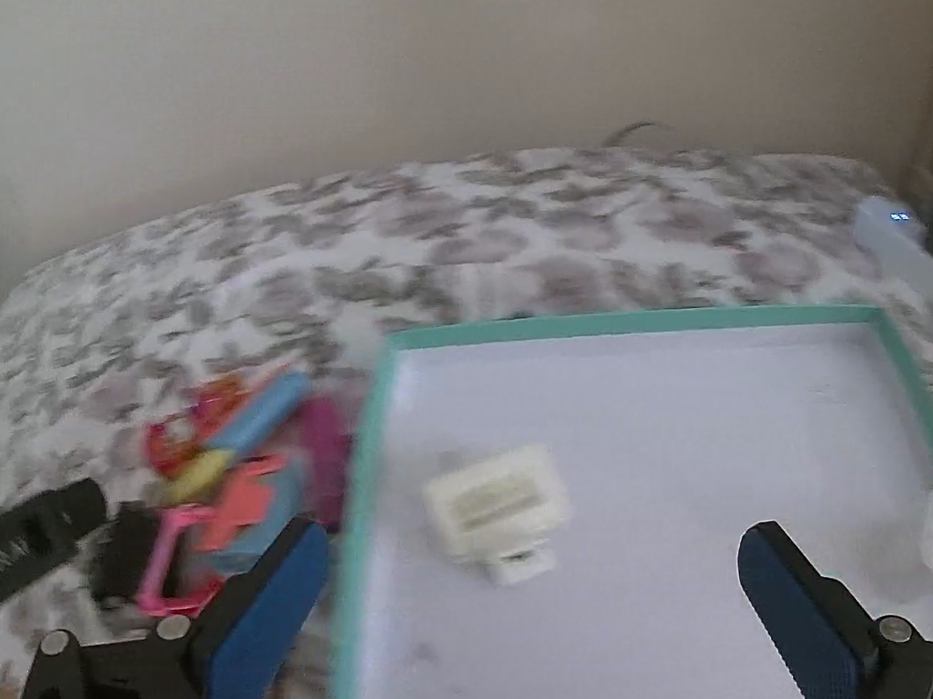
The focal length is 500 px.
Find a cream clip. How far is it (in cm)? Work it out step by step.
Pixel: (497, 510)
Opposite edges: (440, 544), (566, 495)
Apparent size = sqrt((566 - 440)**2 + (544 - 495)**2) = 135 px
True size ~ 5.6 cm
Distance = focal length * true size / apparent size = 500 * 5.6 / 135 = 20.7 cm
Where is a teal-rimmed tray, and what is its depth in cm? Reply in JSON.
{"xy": [923, 405], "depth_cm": 21.0}
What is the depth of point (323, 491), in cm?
23.1
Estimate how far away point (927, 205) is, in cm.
41.1
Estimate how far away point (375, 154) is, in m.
0.470
